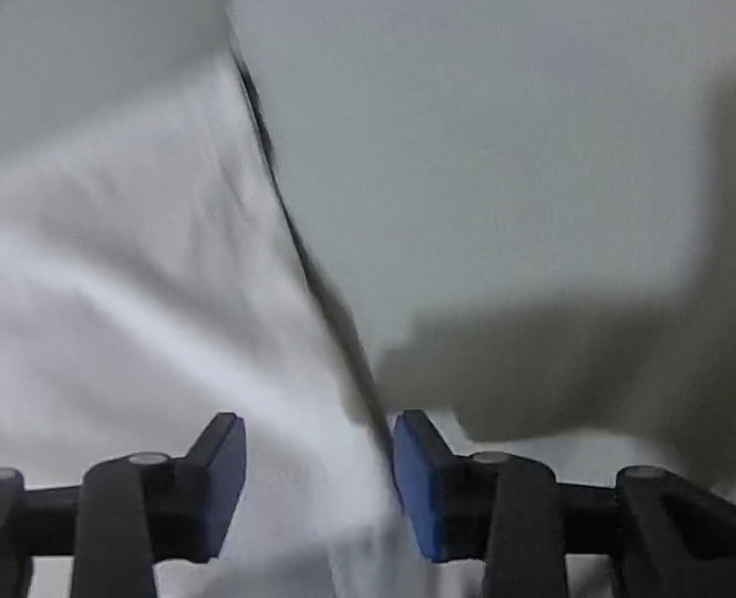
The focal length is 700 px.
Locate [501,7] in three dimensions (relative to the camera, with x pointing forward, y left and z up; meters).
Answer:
(0.234, -0.049, 0.103)

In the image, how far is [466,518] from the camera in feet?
0.328

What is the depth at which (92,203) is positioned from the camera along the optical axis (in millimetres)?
297

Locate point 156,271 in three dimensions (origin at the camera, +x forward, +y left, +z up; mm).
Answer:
(257, 80, 10)

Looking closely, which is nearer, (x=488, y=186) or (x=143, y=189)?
(x=488, y=186)

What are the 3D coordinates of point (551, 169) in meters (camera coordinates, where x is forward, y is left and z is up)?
(0.202, -0.055, 0.038)

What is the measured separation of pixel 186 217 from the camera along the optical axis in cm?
26.9

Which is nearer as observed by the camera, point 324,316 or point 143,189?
point 324,316

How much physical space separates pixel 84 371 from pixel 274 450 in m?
0.087

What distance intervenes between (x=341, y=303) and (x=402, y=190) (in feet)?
0.140

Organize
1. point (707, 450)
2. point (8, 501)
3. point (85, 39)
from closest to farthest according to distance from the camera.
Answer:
point (8, 501) → point (707, 450) → point (85, 39)

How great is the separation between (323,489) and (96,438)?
0.085 metres

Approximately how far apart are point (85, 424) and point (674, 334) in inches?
7.43

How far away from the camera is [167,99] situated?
326 mm

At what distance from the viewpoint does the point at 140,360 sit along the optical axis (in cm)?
23.6

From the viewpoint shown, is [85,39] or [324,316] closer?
[324,316]

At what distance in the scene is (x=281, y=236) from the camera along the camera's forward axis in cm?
24.8

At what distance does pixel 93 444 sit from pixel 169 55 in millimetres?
224

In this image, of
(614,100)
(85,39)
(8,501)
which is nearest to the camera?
(8,501)

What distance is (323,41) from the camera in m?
0.289

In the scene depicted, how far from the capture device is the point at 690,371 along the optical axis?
6.42 inches

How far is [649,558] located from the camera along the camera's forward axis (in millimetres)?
72

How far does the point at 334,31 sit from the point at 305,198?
0.083m
